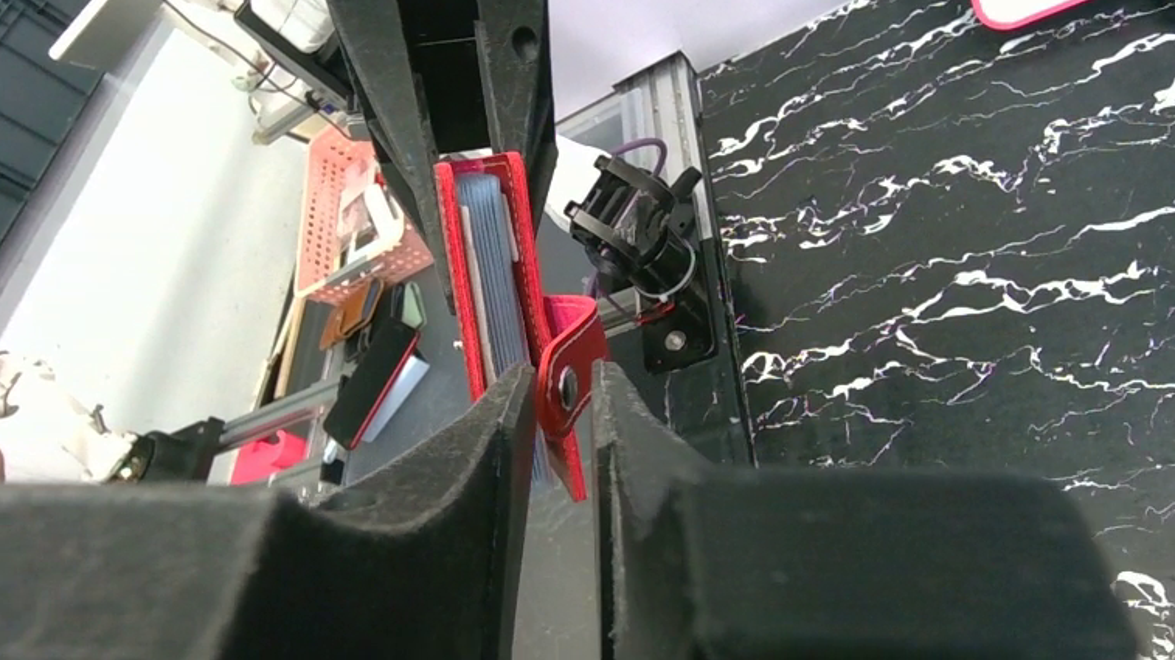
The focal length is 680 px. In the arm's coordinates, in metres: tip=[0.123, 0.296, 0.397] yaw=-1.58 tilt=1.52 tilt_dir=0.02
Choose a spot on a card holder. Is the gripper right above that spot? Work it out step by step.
Card holder: pixel (573, 357)
Where the gripper would land: (564, 378)
Offset right in the picture ≈ -0.001 m
Offset up in the picture ≈ 0.008 m
Picture right, in the arm's axes = (cos(yaw), sin(yaw)) = (cos(-1.58), sin(-1.58)) = (-0.009, -1.000)
Picture up, in the arm's axes = (-sin(yaw), cos(yaw)) = (1.000, -0.009)
Move = offset right × picture right + offset up × picture up = -0.001 × (-0.009, -1.000) + 0.008 × (1.000, -0.009) = (0.008, 0.001) m
New position = tip + move = (0.123, 0.296) + (0.008, 0.001) = (0.131, 0.297) m
Length of the move = √(0.008² + 0.001²) = 0.008 m
Lined up (within 0.02 m)? 0.008 < 0.02, so yes
